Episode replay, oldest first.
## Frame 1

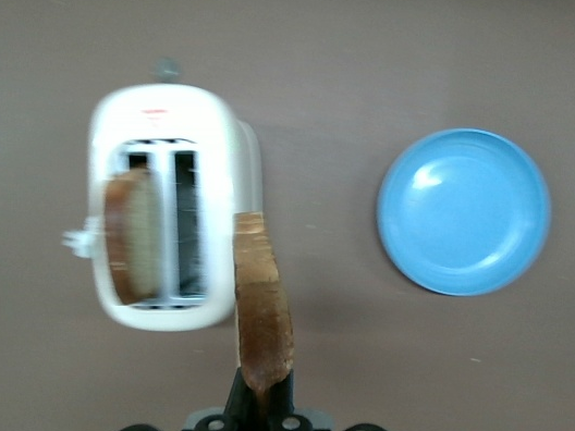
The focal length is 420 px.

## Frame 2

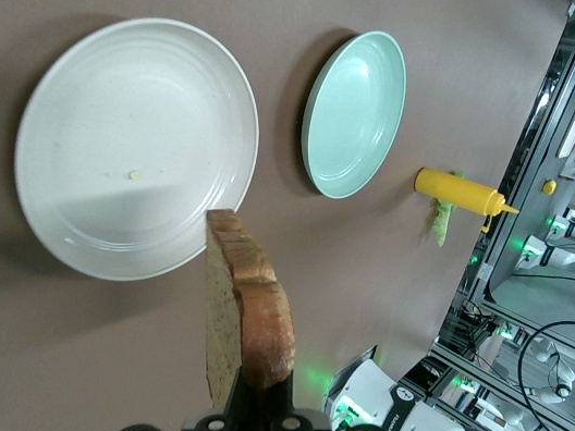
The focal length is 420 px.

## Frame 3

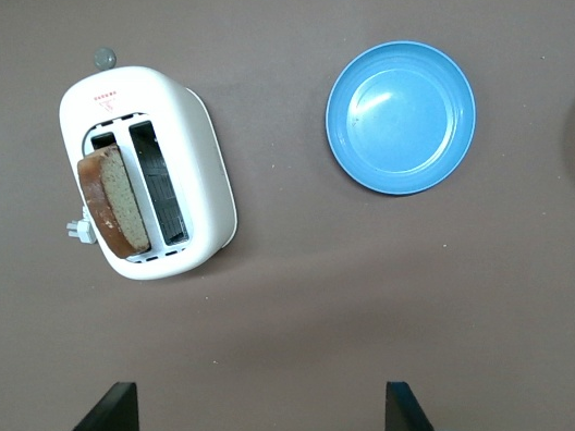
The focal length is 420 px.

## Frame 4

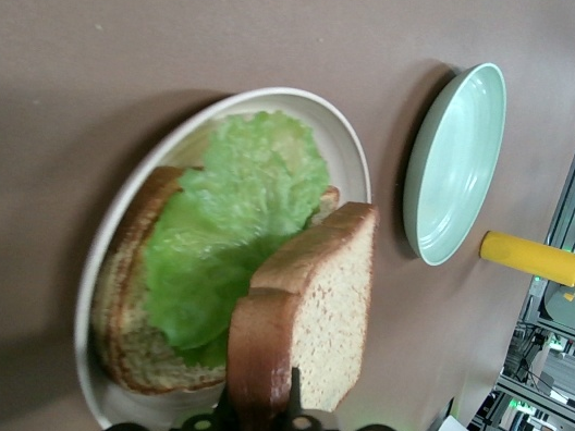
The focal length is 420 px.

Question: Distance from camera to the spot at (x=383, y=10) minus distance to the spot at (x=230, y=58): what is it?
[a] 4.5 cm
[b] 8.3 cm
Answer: b

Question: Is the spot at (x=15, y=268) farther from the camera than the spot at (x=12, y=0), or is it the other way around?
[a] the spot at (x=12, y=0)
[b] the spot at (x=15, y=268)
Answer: b

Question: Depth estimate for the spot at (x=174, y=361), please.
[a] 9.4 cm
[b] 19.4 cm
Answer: b

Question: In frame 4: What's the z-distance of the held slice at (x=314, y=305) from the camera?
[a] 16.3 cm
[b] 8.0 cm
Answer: a

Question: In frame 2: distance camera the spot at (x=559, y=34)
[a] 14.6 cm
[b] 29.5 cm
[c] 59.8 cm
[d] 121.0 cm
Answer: d

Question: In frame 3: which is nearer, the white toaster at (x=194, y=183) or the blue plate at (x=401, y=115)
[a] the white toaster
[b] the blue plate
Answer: a

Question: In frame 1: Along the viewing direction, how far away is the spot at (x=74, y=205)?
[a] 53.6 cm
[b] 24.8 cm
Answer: a

